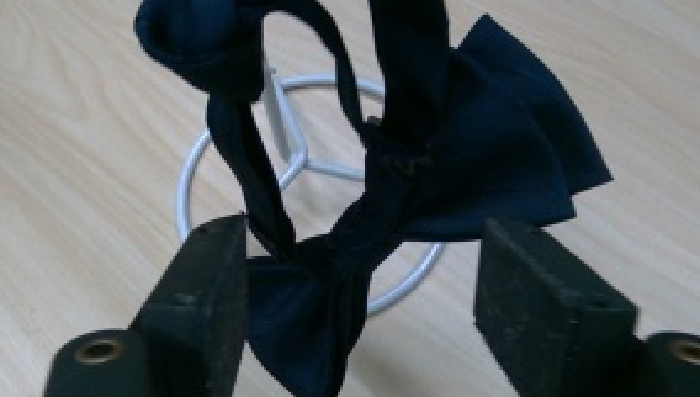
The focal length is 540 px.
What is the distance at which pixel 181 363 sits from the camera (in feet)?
0.22

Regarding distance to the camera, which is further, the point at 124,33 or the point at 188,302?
the point at 124,33

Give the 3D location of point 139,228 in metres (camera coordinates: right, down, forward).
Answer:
(-0.106, 0.015, 0.263)

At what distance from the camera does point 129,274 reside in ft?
0.82

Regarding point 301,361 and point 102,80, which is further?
point 102,80

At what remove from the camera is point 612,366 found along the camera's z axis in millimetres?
73

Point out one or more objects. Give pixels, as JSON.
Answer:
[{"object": "dark navy bow tie", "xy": [486, 161]}]

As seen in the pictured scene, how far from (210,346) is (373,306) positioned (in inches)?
6.79

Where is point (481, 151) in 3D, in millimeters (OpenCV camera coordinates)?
(31, -11, 132)

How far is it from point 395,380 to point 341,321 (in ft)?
0.30

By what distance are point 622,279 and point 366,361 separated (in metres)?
0.12

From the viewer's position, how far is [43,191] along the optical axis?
0.905ft

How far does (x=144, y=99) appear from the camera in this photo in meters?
0.30

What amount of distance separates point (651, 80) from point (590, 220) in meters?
0.09

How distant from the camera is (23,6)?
0.34 metres

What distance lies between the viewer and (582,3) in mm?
316

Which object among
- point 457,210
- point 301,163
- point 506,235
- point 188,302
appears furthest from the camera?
point 301,163

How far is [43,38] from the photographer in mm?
326
